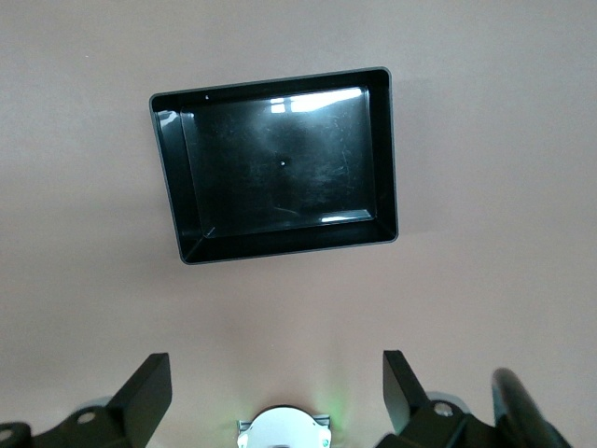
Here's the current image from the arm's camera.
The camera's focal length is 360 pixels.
the spot at pixel column 360, row 405 observed depth = 71.5 cm
the box seen at column 288, row 241 distance from lens = 57.3 cm
Euclidean the spot at pixel column 79, row 150–the spot at pixel column 149, row 185 = 12.3 cm
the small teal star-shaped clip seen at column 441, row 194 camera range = not in the image
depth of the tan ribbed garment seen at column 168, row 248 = no tan ribbed garment visible
